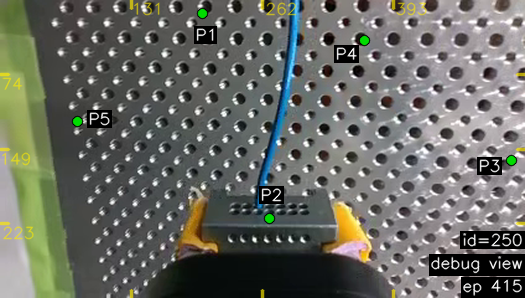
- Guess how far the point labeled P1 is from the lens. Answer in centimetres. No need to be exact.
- 25 centimetres
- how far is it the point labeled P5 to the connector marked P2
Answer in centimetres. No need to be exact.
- 24 centimetres
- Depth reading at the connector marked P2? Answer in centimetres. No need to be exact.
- 11 centimetres
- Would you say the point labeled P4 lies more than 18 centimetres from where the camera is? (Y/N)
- Y
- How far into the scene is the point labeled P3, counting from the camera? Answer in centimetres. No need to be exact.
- 25 centimetres
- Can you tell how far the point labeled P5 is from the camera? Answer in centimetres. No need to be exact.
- 29 centimetres
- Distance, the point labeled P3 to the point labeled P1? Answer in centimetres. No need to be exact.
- 23 centimetres
